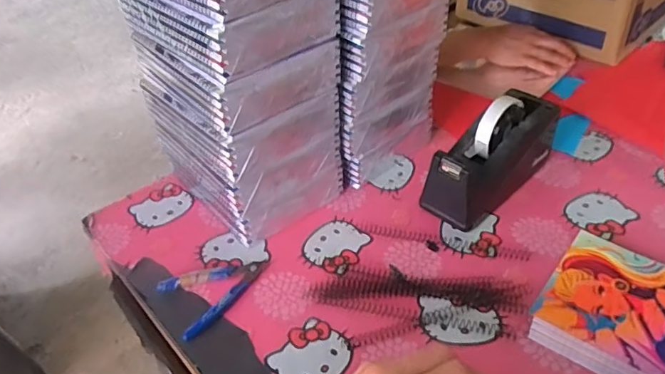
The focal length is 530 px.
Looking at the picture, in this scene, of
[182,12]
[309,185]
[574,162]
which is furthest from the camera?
[574,162]

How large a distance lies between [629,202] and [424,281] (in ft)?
1.00

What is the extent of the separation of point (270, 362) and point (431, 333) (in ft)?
0.55

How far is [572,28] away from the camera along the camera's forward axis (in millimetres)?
990

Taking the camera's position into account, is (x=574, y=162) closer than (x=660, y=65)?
Yes

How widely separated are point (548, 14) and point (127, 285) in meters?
0.88

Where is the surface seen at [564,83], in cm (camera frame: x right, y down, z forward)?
(39.8, -17.7, 91.3)

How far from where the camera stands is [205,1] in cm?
48.1

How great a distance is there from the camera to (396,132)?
73.5 centimetres

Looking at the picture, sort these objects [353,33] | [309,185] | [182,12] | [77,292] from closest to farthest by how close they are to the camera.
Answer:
[182,12] → [353,33] → [309,185] → [77,292]

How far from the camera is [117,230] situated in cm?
70.0

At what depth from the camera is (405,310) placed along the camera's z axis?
1.884 ft

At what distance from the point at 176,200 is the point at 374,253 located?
0.29 meters

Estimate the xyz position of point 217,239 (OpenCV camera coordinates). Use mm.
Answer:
(-145, 66, 673)

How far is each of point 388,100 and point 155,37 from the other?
28.9cm

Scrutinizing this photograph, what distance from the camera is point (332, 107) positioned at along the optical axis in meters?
0.63

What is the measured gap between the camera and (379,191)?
0.73 m

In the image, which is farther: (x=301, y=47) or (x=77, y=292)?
(x=77, y=292)

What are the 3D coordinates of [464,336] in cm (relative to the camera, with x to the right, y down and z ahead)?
(13.7, 15.5, 54.9)

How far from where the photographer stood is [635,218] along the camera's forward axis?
2.178 ft

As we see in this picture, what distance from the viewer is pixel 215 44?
494 mm

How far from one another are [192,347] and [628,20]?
87.9 cm
